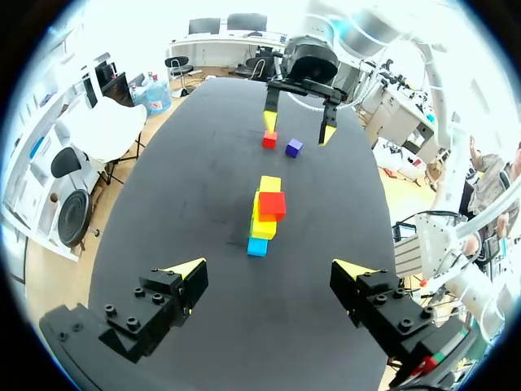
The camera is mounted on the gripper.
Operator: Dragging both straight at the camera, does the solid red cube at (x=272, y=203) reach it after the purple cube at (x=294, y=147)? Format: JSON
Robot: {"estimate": "no"}
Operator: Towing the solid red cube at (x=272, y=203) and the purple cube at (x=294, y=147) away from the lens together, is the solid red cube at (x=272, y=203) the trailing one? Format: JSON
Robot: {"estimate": "yes"}
